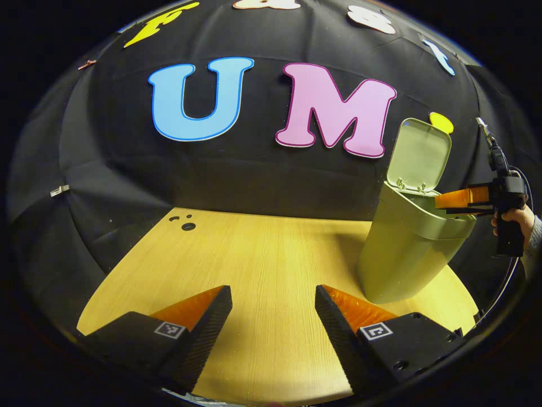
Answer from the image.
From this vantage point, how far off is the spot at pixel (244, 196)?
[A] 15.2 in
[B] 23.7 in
[B]
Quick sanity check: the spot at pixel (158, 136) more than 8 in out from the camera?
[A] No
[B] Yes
[B]
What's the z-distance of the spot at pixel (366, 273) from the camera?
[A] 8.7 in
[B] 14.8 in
[B]
